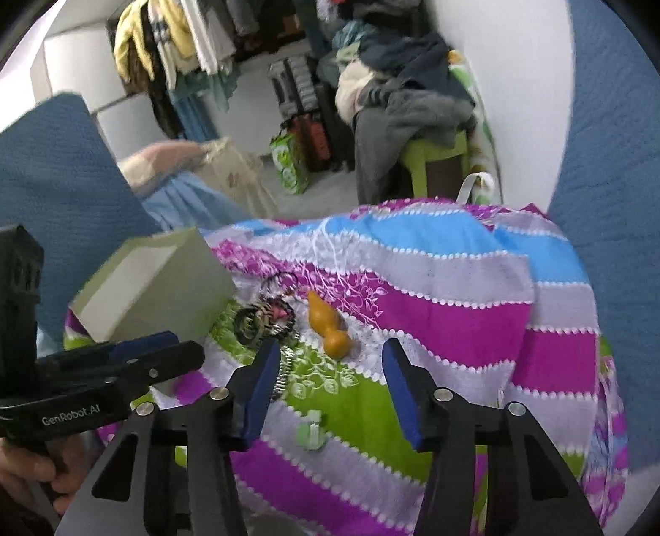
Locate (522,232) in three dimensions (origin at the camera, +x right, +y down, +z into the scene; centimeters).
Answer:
(22.1, -4.3, 23.7)

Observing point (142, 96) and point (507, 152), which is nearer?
point (507, 152)

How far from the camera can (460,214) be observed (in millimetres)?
282

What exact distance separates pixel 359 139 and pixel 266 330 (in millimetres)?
672

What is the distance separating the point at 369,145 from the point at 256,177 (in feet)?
1.443

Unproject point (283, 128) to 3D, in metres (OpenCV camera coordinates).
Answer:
(-0.297, -0.912, 1.501)

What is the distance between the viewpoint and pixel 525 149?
16.17 inches

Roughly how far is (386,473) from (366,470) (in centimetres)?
1.5

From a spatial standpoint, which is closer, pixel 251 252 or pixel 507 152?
pixel 251 252

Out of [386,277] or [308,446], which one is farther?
[386,277]

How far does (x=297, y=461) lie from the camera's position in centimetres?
16.6

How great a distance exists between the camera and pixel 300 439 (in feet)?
0.582

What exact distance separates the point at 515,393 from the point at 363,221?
10.99 inches

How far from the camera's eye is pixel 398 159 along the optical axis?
609 mm

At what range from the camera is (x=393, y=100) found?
56.0cm

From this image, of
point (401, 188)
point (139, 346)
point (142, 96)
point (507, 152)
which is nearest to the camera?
point (139, 346)

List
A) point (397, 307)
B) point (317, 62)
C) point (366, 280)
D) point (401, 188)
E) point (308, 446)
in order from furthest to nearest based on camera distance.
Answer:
1. point (317, 62)
2. point (401, 188)
3. point (366, 280)
4. point (397, 307)
5. point (308, 446)

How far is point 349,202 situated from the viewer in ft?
4.307

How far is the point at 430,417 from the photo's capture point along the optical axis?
67mm

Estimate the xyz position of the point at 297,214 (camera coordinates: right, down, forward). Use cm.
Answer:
(-16.8, -28.2, 134.4)

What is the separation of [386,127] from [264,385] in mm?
634

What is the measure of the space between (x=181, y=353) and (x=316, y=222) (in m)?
0.297

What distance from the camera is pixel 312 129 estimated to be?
1477mm
